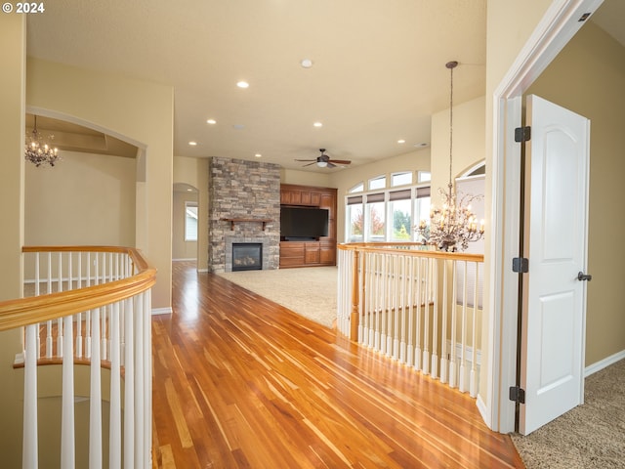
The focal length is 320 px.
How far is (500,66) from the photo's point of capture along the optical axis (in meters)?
1.99

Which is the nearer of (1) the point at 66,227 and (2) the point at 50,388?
(2) the point at 50,388

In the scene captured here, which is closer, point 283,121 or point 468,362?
point 468,362

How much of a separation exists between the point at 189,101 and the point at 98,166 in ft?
12.8

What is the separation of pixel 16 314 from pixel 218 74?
403 centimetres

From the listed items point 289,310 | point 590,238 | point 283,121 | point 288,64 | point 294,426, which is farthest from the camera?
point 283,121

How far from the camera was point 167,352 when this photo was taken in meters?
3.18

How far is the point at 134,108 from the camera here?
4348mm

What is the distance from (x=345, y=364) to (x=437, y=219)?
295 centimetres

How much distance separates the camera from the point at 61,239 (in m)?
7.13

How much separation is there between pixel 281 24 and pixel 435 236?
3.21m

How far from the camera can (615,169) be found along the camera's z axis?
112 inches

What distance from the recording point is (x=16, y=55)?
109 inches

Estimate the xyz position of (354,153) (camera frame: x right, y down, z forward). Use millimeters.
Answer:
(1111, -2157, 8625)

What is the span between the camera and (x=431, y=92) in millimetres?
4641

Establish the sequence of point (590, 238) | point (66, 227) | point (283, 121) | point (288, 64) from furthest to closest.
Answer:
point (66, 227) > point (283, 121) > point (288, 64) > point (590, 238)

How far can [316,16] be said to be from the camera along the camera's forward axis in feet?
9.82

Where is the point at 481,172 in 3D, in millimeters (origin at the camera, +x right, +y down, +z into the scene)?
(2794, -1022, 5312)

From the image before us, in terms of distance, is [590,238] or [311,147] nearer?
[590,238]

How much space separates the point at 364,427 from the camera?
6.55ft

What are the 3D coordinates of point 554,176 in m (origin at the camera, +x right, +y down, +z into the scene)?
(1.53, -0.37, 2.04)

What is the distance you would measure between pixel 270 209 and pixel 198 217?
6.75 feet

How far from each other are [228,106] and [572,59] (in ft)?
14.7
